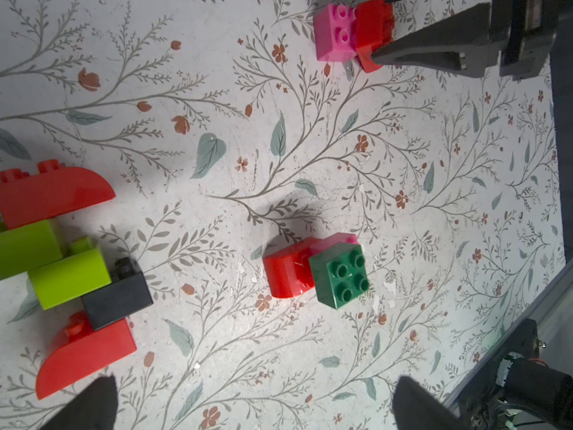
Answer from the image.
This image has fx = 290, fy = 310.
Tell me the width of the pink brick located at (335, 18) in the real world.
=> roughly 3.1 cm
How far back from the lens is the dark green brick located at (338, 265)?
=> 18.1 cm from the camera.
